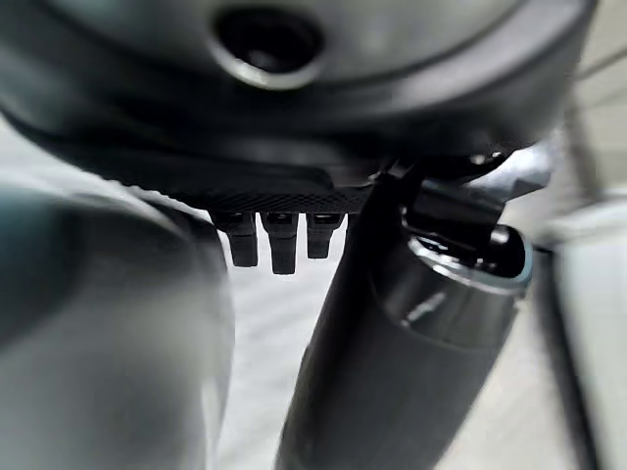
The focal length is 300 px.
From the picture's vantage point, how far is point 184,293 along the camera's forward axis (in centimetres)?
17.5

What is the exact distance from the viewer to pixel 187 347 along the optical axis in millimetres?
171

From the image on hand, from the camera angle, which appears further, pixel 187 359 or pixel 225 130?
pixel 187 359

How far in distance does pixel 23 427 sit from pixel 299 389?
146 millimetres

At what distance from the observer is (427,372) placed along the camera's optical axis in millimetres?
60

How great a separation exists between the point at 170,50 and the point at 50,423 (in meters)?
0.18

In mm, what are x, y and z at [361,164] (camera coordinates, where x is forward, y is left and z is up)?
(60, -7, 17)

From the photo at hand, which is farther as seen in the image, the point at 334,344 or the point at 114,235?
the point at 114,235

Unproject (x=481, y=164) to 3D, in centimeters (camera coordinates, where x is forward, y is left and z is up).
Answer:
(6.1, -3.1, 1.7)

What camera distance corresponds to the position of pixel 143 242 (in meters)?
0.16

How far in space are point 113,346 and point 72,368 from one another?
0.02 m

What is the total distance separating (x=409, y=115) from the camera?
0.168ft

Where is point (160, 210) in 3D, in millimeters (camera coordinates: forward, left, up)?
(168, 95, 21)

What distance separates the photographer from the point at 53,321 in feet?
0.47

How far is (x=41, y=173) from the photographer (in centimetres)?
18.5

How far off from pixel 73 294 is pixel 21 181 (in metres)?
0.09

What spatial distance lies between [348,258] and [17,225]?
0.18 m

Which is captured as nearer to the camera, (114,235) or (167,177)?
(167,177)

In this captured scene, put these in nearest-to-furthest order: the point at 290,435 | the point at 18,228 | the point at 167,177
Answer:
the point at 167,177 < the point at 290,435 < the point at 18,228

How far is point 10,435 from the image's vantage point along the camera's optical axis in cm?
13.1

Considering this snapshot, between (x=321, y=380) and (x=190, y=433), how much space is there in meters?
0.15

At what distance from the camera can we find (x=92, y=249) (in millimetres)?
150

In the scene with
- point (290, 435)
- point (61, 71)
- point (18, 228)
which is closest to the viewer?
point (61, 71)
